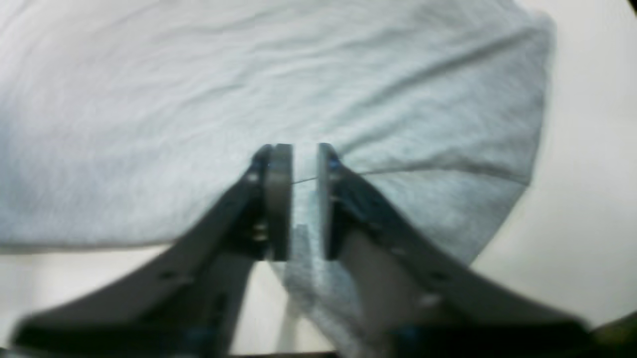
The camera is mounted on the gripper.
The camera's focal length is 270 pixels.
The difference in camera distance, the surface at (295, 76) minus the surface at (508, 255), is 4.7 centimetres.
The surface at (132, 198) lies at roughly 20.7 centimetres from the camera.
The surface at (564, 164) is at a depth of 21.2 centimetres.
The surface at (6, 321) has a depth from the camera of 19.2 centimetres.
In this image, the depth of the surface at (484, 108) is roughly 22.8 centimetres.
The estimated distance from the surface at (508, 255) to the surface at (513, 130) is 10.2 centimetres.
The estimated depth of the surface at (513, 130) from the camera is 22.2 centimetres.
